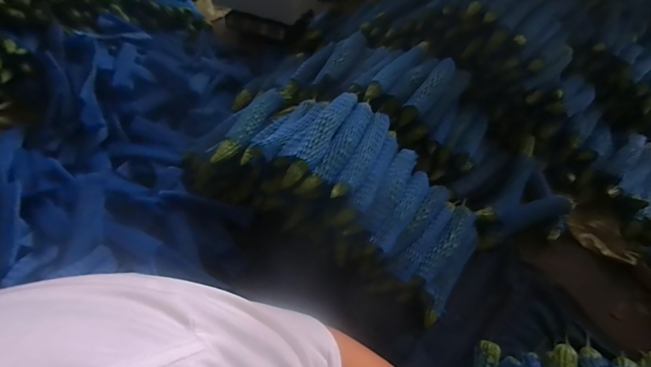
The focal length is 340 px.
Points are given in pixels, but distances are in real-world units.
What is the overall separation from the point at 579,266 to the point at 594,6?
882 mm

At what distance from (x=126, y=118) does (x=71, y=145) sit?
0.16 meters

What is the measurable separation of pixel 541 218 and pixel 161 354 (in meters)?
1.03

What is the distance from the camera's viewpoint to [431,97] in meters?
0.88

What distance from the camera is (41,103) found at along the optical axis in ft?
3.41

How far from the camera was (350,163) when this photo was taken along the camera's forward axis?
2.388ft

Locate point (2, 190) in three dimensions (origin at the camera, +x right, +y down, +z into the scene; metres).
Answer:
(-0.795, 0.018, 0.840)

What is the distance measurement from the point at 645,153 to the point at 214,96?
1.31 metres

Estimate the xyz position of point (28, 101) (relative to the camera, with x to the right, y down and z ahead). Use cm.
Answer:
(-89.5, -24.8, 102.9)

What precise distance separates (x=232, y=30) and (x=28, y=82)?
0.76 m

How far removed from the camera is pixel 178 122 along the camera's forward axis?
3.278 ft

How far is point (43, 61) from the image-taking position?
1.02 meters

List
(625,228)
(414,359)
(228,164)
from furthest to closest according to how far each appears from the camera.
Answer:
(625,228), (228,164), (414,359)

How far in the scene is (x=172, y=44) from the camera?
1250 millimetres

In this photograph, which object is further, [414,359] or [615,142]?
[615,142]

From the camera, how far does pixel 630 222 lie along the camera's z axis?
3.125 ft

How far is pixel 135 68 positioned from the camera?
1.05 meters

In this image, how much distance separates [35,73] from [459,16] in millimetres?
1285

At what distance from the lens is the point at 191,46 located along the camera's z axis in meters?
1.26

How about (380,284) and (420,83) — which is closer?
(380,284)

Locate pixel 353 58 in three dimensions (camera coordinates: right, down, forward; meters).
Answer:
(0.084, -0.373, 1.018)

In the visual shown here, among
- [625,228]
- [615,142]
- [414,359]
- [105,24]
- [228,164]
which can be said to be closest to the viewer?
[414,359]

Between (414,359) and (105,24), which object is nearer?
(414,359)
